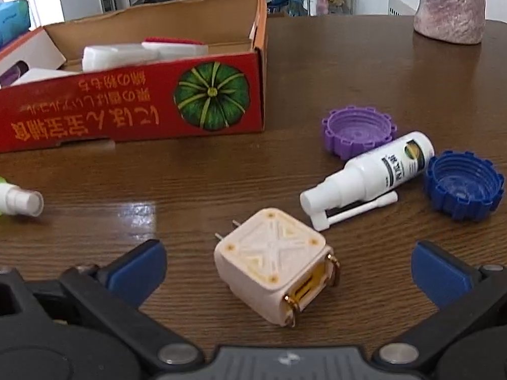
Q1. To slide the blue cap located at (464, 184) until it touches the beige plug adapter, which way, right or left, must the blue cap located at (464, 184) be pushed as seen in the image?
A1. Left.

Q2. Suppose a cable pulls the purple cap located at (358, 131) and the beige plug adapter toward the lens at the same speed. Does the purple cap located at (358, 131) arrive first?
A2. No.

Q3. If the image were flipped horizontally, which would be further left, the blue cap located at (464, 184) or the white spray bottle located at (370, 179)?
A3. The blue cap.

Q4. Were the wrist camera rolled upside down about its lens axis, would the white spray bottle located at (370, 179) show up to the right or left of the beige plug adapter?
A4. Left.

